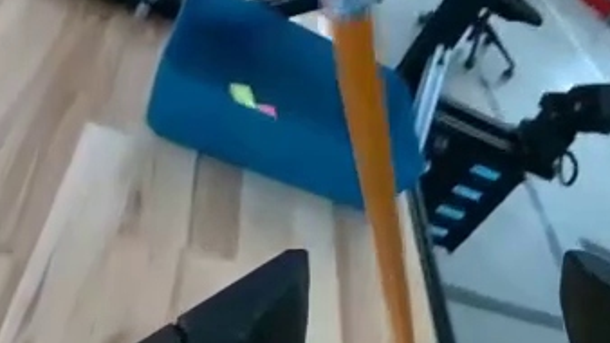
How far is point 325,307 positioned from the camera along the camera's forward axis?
1.548 ft

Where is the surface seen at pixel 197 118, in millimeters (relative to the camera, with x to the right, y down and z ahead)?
(-87, -45, 511)

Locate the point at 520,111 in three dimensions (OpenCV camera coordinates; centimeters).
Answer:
(128.2, -36.1, 333.2)

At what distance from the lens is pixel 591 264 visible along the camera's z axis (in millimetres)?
90

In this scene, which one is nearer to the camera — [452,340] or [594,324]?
[594,324]

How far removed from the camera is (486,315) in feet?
6.467

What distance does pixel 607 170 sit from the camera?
3.437m

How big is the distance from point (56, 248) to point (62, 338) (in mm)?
66

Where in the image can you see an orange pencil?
(374, 174)

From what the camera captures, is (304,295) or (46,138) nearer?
(304,295)

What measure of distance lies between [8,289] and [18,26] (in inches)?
10.70

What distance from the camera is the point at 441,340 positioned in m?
0.503

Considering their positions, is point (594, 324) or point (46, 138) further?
point (46, 138)

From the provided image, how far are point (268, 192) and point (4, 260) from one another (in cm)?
21.8

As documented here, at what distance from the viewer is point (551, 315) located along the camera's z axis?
2134mm

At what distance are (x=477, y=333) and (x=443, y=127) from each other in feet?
4.313

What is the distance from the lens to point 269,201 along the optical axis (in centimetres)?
53.4

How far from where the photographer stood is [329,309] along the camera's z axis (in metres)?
0.472
